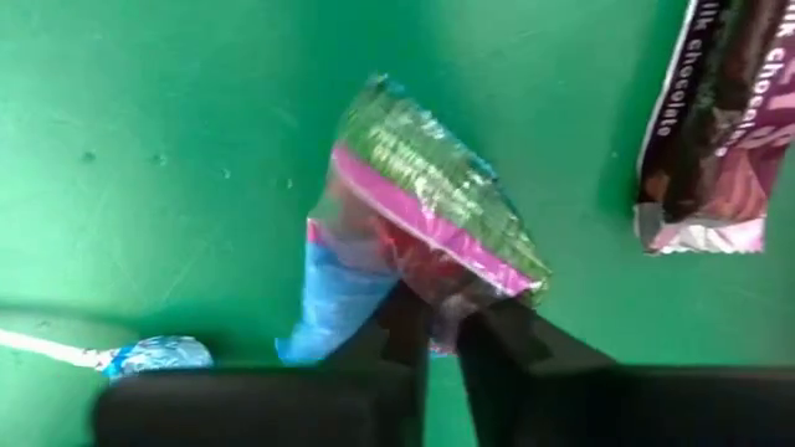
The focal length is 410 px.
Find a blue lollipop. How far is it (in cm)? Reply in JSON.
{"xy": [157, 354], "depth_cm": 10.1}
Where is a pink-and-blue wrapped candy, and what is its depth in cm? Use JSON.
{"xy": [410, 211], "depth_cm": 7.7}
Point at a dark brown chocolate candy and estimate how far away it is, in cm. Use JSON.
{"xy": [708, 126], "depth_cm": 7.8}
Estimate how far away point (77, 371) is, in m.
0.115
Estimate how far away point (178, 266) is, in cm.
9.8
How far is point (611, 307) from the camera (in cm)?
11.9
